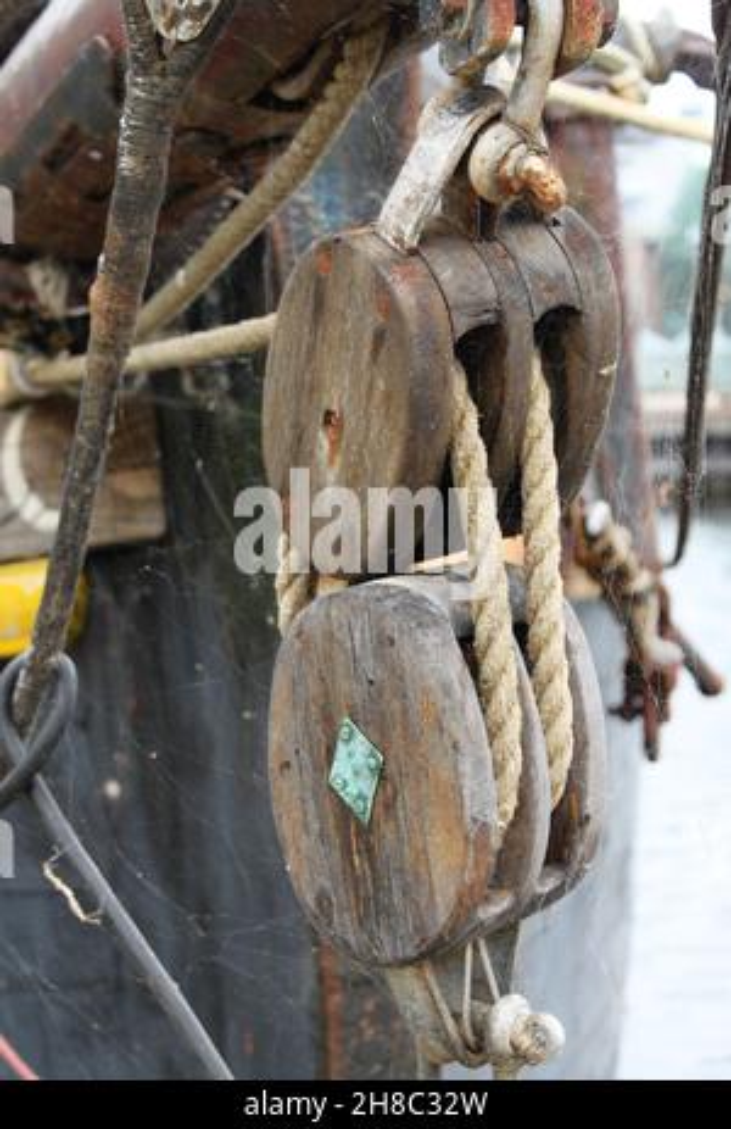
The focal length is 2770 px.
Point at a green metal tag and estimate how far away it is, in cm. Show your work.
Location: (356, 771)
Opposite edges: (349, 718), (364, 825)
Apparent size = sqrt((364 - 349)^2 + (825 - 718)^2) = 108 px
Physical size ≈ 6.3 cm
Distance = focal length * physical size / apparent size = 2770 * 6.3 / 108 = 161.6 cm
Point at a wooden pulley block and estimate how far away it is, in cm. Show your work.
Location: (417, 779)
Opposite edges: (354, 588), (471, 935)
Apparent size = sqrt((471 - 354)^2 + (935 - 588)^2) = 366 px
Physical size ≈ 21.0 cm
Distance = focal length * physical size / apparent size = 2770 * 21.0 / 366 = 158.9 cm
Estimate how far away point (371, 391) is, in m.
1.584
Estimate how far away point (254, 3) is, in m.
1.936
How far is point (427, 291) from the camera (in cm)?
156.1
